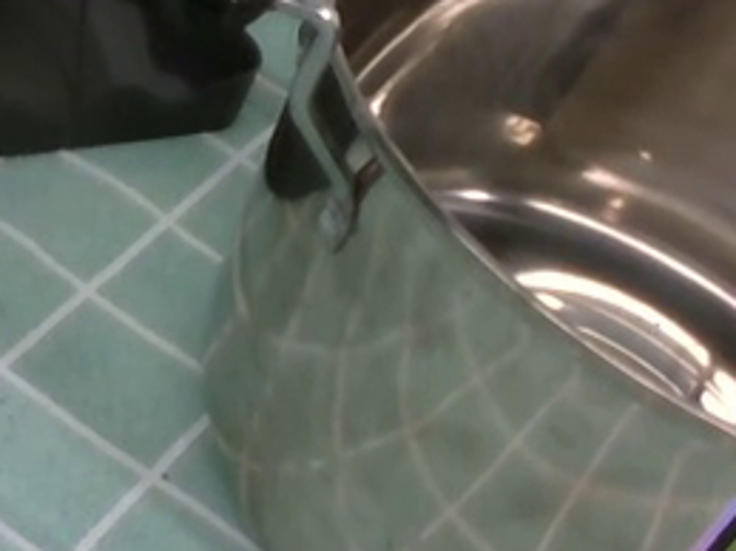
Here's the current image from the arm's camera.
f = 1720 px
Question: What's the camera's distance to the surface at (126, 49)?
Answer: It's roughly 20.3 inches from the lens.

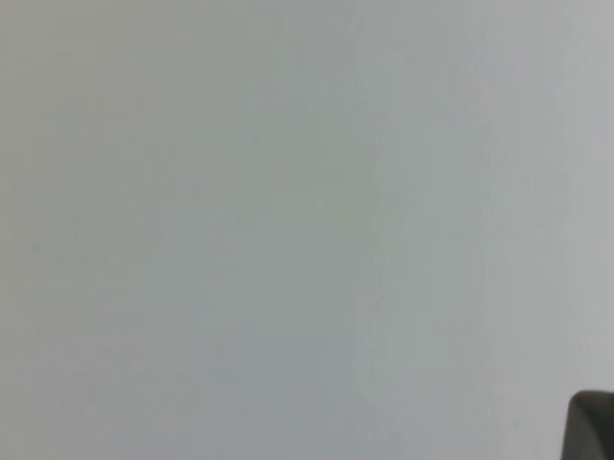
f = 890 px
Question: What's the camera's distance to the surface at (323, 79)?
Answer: It's roughly 21.1 inches from the lens.

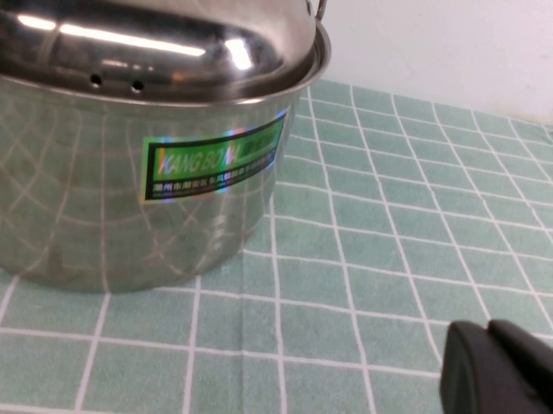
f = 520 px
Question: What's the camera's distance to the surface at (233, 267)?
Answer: It's roughly 12.8 inches from the lens.

